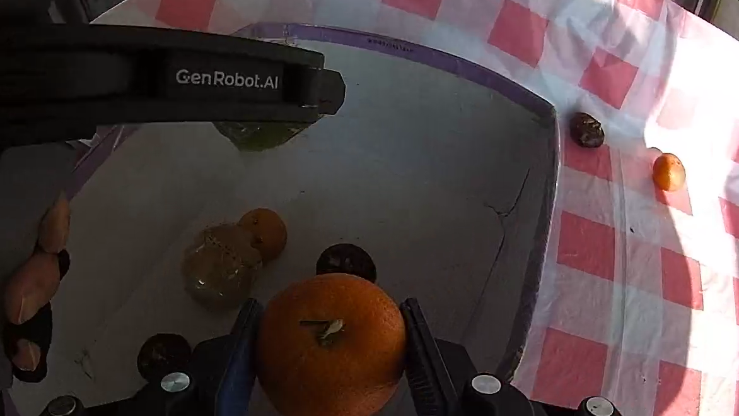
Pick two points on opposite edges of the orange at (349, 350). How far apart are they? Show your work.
True size ≈ 3.9 cm
Edge pixels: (255, 350), (404, 350)
Size in pixels = 404 − 255 = 149 px
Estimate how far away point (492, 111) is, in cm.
23.9
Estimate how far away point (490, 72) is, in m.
0.222
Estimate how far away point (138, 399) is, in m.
0.067
